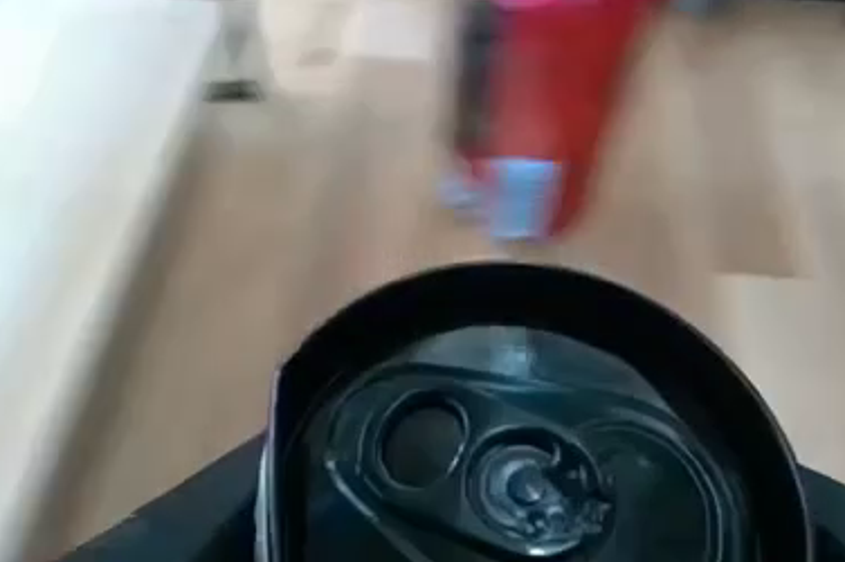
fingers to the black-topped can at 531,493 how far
About 0.032 m straight-line.
